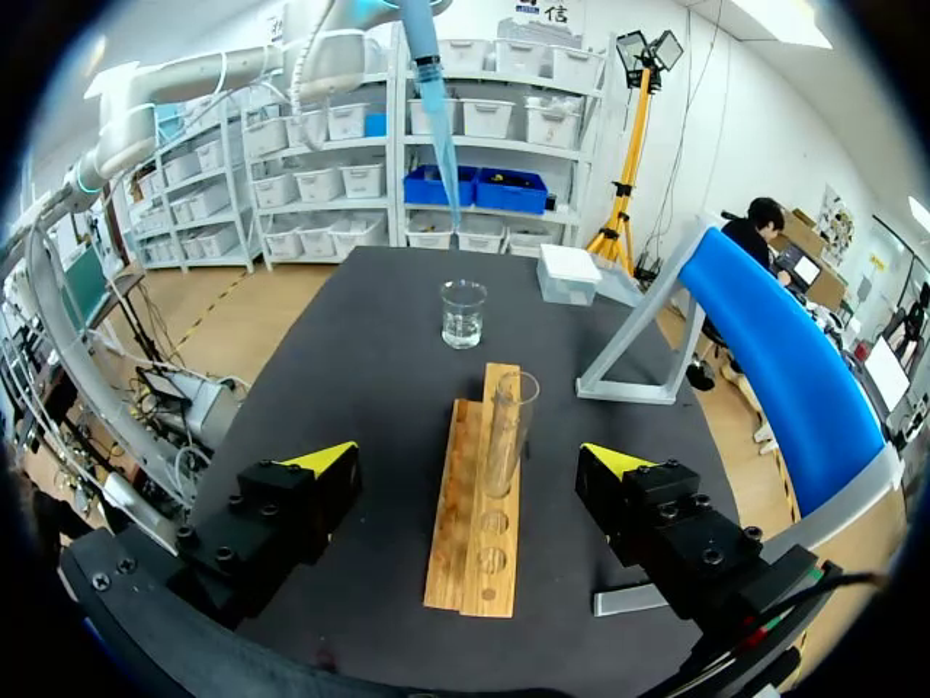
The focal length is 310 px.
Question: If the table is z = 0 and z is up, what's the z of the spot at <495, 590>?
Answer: 8.6 centimetres

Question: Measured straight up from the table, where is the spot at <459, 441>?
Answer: 1.6 centimetres

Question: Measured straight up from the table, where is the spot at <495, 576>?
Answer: 8.6 centimetres

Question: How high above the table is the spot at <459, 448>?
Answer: 1.6 centimetres

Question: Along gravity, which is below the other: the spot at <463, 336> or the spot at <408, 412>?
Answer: The spot at <408, 412>

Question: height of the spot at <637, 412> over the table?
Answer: 0.0 centimetres

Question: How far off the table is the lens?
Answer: 31.4 centimetres

